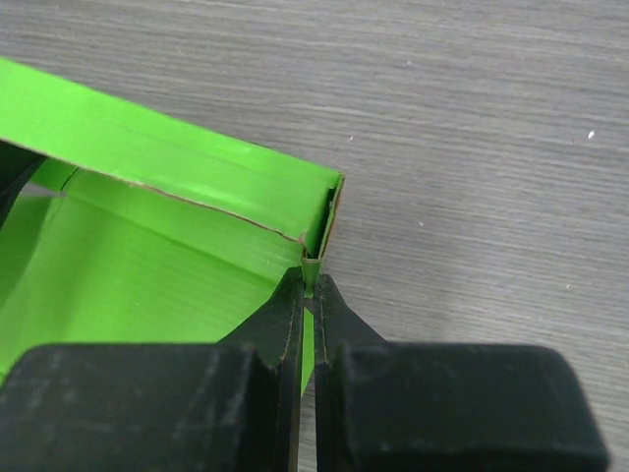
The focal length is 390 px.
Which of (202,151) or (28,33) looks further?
(28,33)

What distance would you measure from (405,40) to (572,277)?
0.453ft

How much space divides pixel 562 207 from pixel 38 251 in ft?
0.78

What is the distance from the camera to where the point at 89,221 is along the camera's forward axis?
0.17 meters

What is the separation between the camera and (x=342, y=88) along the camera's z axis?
0.19 meters

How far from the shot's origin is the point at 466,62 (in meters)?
0.19

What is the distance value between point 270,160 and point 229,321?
9.0cm

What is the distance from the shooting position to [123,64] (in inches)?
7.94

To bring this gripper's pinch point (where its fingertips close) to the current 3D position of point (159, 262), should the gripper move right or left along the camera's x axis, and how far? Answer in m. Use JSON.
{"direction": "left", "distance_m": 0.066}

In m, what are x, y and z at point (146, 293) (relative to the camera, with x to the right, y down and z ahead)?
(-0.074, 0.025, 0.167)

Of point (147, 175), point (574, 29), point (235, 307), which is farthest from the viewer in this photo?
point (574, 29)

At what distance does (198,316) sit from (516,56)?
0.639ft

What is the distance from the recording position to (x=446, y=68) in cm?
18.9

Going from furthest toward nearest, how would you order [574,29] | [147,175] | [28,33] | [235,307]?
[28,33]
[574,29]
[235,307]
[147,175]

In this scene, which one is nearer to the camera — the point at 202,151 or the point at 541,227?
the point at 202,151

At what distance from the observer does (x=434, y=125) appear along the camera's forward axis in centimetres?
18.5

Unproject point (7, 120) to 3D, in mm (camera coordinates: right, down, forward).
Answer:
(-82, -30, 101)

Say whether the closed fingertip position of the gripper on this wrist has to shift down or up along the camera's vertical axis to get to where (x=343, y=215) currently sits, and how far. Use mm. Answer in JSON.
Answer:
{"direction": "up", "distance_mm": 27}

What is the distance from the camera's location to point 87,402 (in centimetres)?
3.1

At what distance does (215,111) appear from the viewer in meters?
0.19

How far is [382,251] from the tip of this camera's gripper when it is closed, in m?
0.04

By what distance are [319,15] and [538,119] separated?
12.1cm

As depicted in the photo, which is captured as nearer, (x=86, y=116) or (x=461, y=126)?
(x=86, y=116)

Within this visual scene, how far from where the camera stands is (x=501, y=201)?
0.18m

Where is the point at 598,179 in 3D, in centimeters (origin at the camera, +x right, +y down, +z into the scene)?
(13.0, -2.6, 17.6)

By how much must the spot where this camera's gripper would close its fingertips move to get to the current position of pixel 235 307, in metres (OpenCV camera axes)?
(-0.032, 0.013, 0.016)

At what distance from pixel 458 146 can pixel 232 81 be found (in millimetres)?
117
